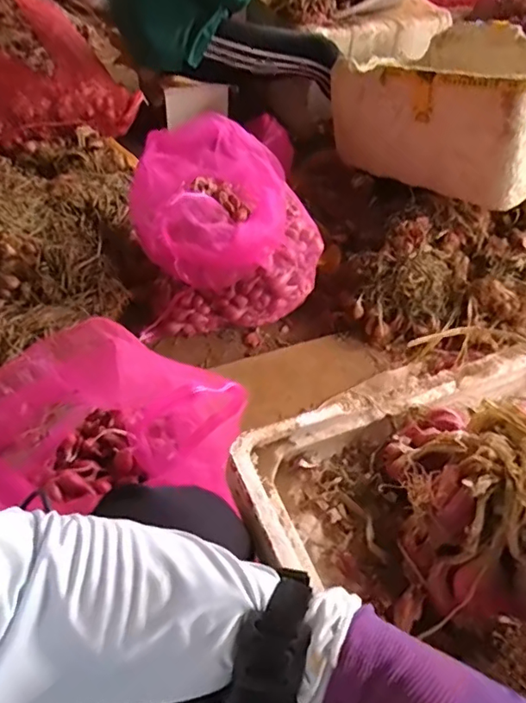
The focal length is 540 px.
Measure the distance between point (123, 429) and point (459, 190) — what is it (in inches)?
39.57

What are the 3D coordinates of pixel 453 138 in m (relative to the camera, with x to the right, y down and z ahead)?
(0.437, -0.488, 1.243)

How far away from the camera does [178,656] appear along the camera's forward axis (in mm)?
288

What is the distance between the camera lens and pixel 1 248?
999 millimetres

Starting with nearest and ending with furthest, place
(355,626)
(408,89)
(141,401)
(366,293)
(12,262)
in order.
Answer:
(355,626) → (141,401) → (12,262) → (366,293) → (408,89)

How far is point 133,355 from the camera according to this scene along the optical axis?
65.3 cm

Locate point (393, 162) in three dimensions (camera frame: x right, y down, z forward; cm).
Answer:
(34.5, -49.8, 143.1)

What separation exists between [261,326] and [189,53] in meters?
0.762

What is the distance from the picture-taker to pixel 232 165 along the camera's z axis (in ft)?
3.435

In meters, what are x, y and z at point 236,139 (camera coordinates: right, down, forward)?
(-0.051, -0.414, 1.057)

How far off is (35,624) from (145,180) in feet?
2.994

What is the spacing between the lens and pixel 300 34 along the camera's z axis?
1474 mm

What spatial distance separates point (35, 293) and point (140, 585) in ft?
2.774

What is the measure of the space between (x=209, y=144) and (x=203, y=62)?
488mm

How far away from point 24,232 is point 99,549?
0.904m

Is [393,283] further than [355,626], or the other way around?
[393,283]

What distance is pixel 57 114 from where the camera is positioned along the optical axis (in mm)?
1303

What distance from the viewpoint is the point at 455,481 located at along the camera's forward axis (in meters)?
0.393

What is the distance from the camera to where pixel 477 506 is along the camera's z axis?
380 millimetres

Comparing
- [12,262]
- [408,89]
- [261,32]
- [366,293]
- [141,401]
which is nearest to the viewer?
[141,401]

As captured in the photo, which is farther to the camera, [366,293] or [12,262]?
[366,293]

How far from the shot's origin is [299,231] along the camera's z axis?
1.075m

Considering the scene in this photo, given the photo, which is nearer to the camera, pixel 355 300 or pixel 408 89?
pixel 355 300
